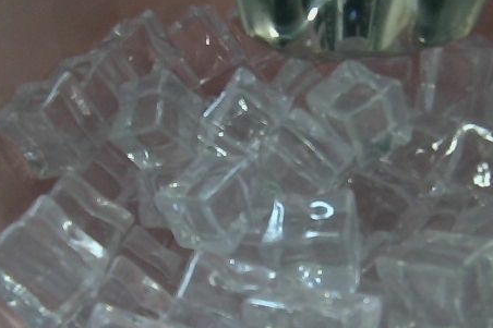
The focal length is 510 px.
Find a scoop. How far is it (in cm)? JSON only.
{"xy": [315, 14], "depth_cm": 11.1}
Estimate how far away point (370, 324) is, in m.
0.130
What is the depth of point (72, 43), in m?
0.185
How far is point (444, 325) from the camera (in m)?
0.132
